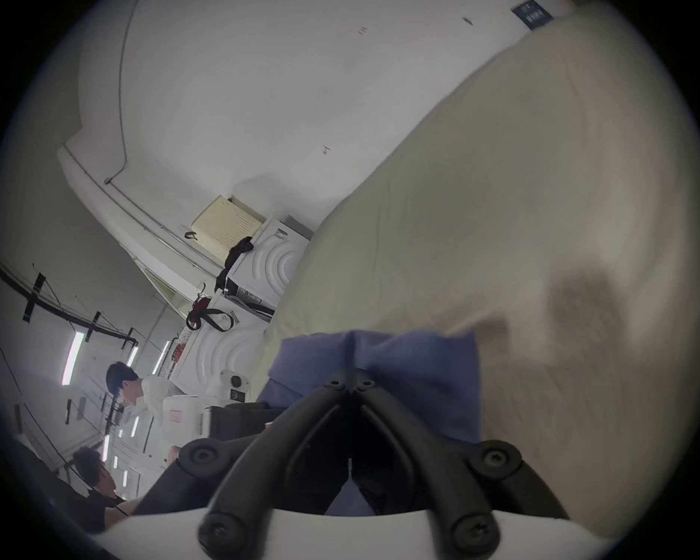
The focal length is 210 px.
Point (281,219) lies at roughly 157 centimeters from the camera.
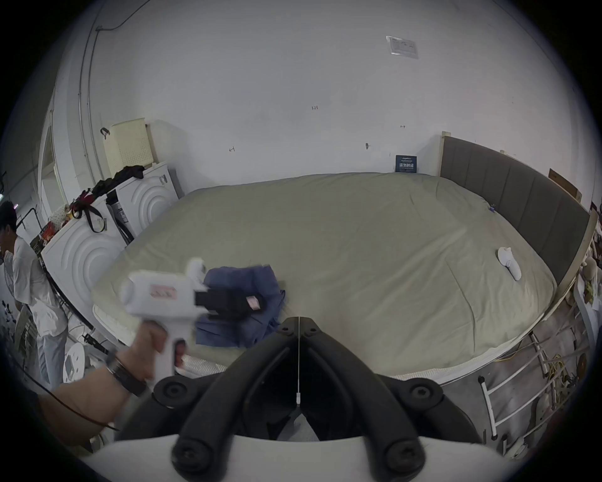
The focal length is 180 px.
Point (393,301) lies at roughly 34 centimeters from the camera.
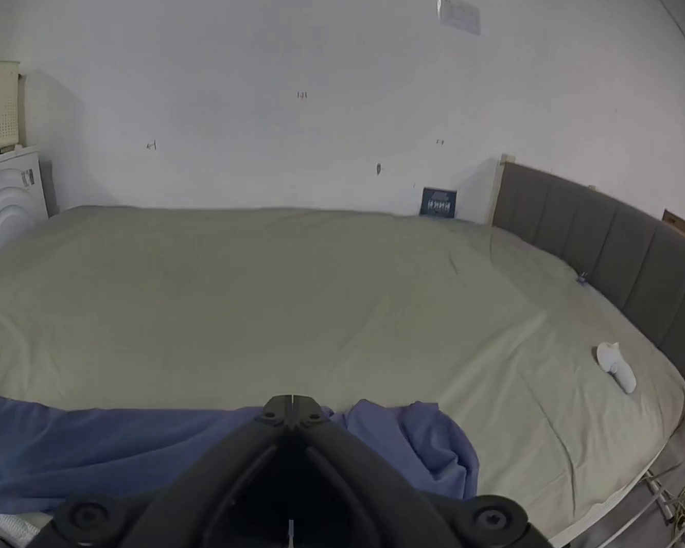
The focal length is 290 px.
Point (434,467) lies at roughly 22 centimeters from the camera.
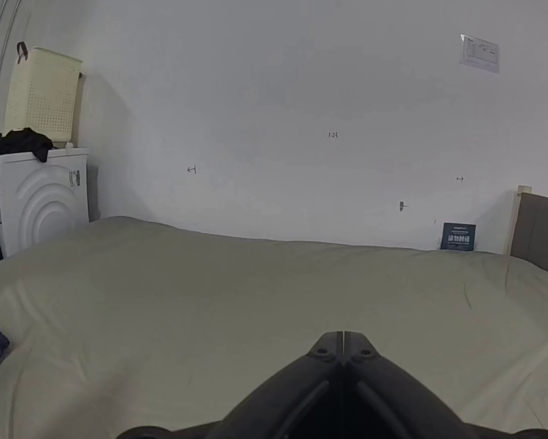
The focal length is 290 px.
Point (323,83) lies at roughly 114 centimeters from the camera.
